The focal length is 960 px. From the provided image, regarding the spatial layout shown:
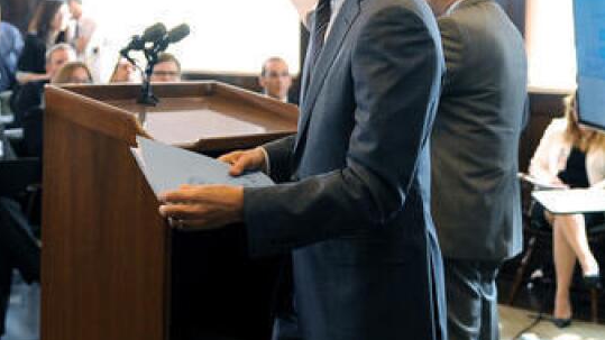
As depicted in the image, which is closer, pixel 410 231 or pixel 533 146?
pixel 410 231

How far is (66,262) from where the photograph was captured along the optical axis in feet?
7.80

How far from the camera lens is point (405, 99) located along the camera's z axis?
1575 millimetres

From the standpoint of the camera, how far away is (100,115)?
7.04 ft

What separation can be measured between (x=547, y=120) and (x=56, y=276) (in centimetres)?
424

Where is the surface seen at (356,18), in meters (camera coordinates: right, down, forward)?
(0.09, -0.26, 1.65)

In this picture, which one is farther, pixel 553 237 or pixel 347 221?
pixel 553 237

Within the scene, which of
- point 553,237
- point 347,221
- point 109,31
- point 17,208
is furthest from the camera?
point 109,31

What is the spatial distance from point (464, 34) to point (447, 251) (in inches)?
22.4

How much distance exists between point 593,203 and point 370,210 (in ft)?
6.25

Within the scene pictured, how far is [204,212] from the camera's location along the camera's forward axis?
1612 mm

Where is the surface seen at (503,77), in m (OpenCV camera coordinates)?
(0.52, -0.24, 2.53)

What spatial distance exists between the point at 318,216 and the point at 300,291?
0.24 meters

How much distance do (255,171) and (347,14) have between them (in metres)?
0.36

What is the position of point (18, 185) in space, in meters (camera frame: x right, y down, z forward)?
(-1.29, 0.07, 4.34)

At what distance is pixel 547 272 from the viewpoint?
5579mm

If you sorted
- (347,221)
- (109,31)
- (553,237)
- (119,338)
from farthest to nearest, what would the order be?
(109,31)
(553,237)
(119,338)
(347,221)

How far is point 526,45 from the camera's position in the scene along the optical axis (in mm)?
6390

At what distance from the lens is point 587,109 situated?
323 centimetres

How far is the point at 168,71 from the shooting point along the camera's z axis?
5381 millimetres

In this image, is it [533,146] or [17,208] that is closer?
[17,208]

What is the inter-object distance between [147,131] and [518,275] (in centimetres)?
373

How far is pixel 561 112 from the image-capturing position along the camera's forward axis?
6016 mm
